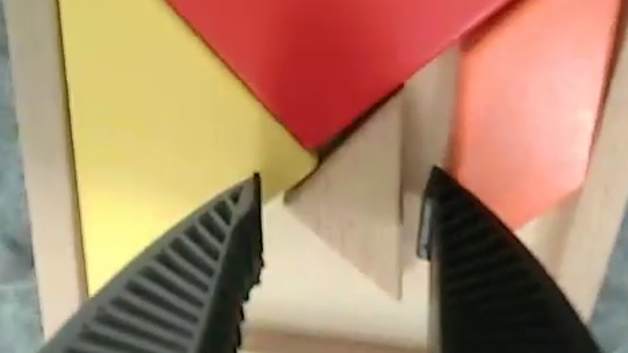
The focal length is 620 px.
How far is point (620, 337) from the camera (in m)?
0.14
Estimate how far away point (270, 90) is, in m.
0.11
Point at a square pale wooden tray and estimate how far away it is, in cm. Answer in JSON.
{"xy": [330, 334], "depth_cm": 14.0}
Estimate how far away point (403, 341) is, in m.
0.14
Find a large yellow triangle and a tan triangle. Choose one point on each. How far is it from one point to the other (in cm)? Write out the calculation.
Large yellow triangle: pixel (170, 129), depth ≈ 11.5 cm
Tan triangle: pixel (347, 201), depth ≈ 11.7 cm
Gap in the image plane ≈ 3.6 cm
Depth gap = 11.7 − 11.5 = 0.2 cm
Total distance = √(gap in the image plane² + depth gap²) = √(3.6² + 0.2²) = 3.6 cm
